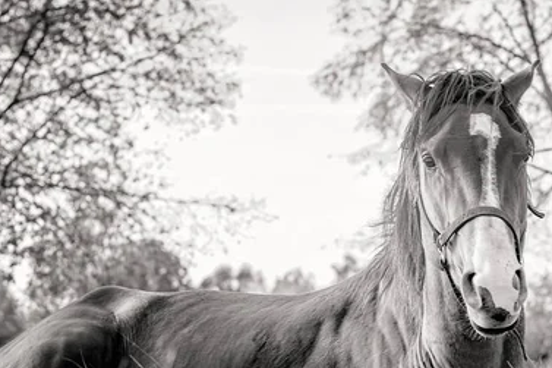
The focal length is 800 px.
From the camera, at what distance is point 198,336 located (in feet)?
16.4

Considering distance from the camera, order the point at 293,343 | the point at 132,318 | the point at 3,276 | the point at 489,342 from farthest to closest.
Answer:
the point at 3,276, the point at 132,318, the point at 293,343, the point at 489,342

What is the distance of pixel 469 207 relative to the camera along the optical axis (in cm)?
326

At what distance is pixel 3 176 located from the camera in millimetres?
10186

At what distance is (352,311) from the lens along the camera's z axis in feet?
14.4

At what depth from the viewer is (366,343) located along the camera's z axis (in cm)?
408

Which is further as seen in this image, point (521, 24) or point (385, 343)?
point (521, 24)

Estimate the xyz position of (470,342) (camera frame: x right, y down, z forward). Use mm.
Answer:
(889, 722, 3613)

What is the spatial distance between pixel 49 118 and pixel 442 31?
5539 millimetres

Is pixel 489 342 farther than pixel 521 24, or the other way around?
pixel 521 24

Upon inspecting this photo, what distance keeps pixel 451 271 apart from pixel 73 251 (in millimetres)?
8164

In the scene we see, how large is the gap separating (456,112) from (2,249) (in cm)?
821

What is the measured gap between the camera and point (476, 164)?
336cm

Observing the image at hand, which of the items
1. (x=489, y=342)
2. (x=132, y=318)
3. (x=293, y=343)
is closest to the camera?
(x=489, y=342)

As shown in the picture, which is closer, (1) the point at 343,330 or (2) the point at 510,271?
(2) the point at 510,271

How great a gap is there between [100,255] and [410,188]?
788 cm

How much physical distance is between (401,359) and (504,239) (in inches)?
40.6

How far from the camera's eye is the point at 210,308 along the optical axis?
5282 mm

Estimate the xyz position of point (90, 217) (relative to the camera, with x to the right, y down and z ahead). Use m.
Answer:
(-2.51, 0.46, 10.85)

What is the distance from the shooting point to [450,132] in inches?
138

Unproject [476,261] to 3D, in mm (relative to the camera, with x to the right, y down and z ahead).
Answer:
(771, 298, 3050)

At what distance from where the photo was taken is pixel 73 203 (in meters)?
10.8

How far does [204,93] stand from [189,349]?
6747 mm
